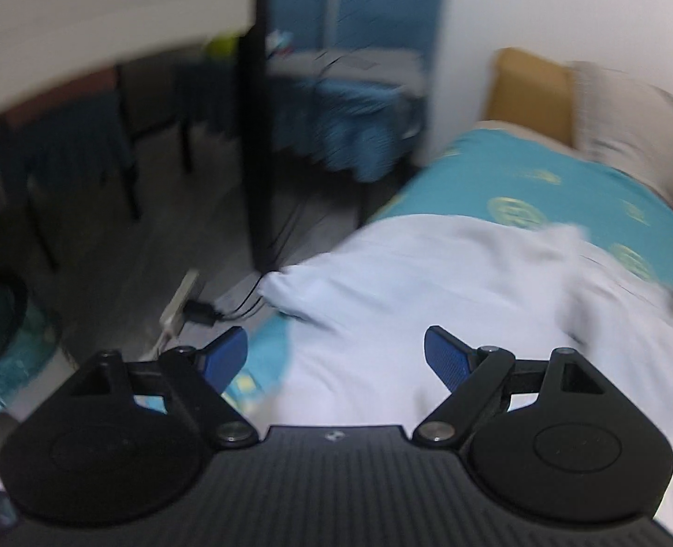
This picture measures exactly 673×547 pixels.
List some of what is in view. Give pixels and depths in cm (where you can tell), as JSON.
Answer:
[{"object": "pillow", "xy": [634, 119]}, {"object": "shirt", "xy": [424, 296], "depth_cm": 28.8}, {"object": "sleeve", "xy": [303, 291], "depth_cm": 28.9}]

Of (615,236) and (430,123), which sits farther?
(430,123)

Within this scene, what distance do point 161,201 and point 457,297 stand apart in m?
1.052

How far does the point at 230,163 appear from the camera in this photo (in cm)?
121.8

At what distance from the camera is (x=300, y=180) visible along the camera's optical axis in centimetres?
106.8

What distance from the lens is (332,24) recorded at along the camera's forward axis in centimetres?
94.3

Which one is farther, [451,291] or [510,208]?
[510,208]

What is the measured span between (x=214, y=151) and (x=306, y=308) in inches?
48.35

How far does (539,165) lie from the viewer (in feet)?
1.747

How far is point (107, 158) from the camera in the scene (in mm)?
760

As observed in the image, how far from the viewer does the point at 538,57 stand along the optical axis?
690 mm

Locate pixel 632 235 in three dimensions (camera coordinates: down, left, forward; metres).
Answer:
(-0.050, -0.483, 0.408)

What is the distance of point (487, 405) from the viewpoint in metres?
0.066

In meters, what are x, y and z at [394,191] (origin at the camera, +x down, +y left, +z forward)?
(-0.275, -0.196, 1.130)

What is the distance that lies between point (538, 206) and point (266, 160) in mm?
496

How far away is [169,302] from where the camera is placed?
2.516 ft

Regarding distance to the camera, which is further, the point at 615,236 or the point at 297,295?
the point at 615,236

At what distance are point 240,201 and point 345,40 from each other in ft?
2.112
